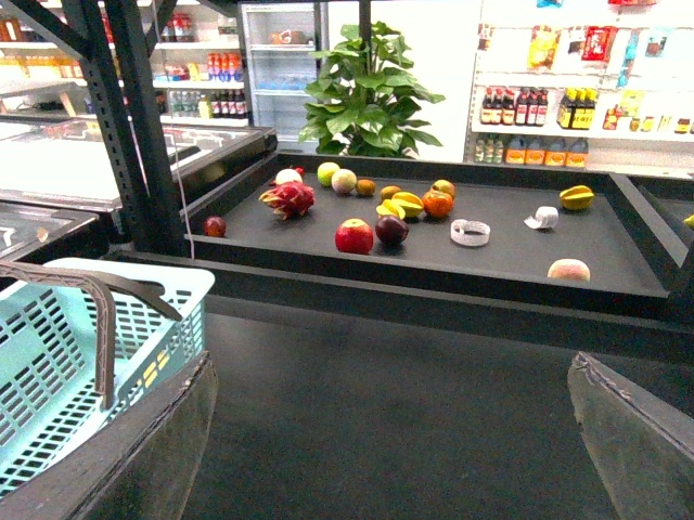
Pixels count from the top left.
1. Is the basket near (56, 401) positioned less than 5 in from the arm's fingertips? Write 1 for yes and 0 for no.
1
